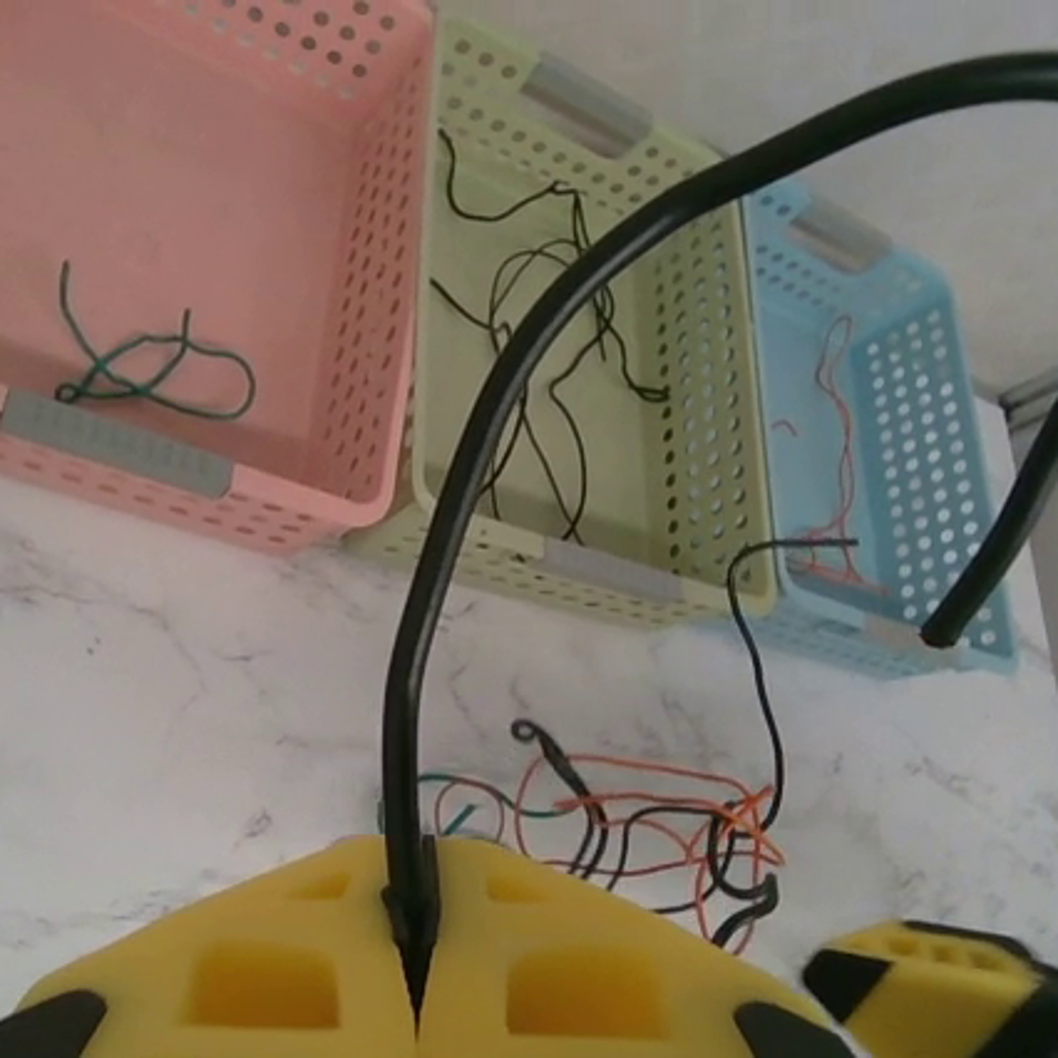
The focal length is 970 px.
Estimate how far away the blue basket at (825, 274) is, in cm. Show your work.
Physical size ~ 29.6 cm
Edges: (871, 229), (889, 675)
Size in pixels = sqrt((889 - 871)**2 + (675 - 229)**2) = 446 px
Depth = focal length * physical size / size in pixels = 970 * 29.6 / 446 = 64.4 cm
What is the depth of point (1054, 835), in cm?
68.4
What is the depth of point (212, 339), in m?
0.456
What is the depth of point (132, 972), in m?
0.067
